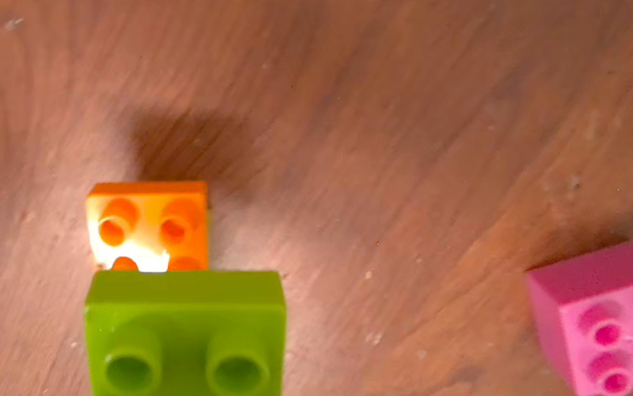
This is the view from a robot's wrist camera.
distance from camera to the spot at pixel x=295, y=355? Answer: approx. 17.7 cm
Work out how far the spot at pixel x=120, y=76 is from the camera's viewpoint. Answer: approx. 13.5 cm
How far away does the spot at pixel x=285, y=232 sit from the point where this was shot? Answer: approx. 16.1 cm
I'd like the distance from the camera to the spot at pixel x=363, y=42. Answer: approx. 14.4 cm
Less than 31 cm from the camera: is that where the spot at pixel x=413, y=90 is? True or false? Answer: true
what is distance of the spot at pixel x=366, y=182 to the camera Answer: approx. 15.9 cm
I need to know if the spot at pixel x=475, y=147 is closer than 7 cm to the camera. True or false? Answer: false
